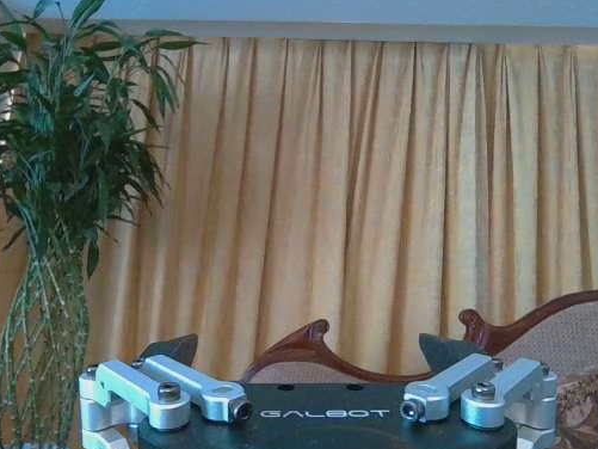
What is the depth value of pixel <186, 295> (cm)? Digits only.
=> 237.1
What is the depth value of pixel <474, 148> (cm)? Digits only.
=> 238.4
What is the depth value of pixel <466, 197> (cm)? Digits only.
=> 234.1
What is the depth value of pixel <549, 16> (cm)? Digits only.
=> 211.9
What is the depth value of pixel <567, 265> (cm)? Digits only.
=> 231.8
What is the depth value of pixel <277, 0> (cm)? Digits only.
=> 212.0
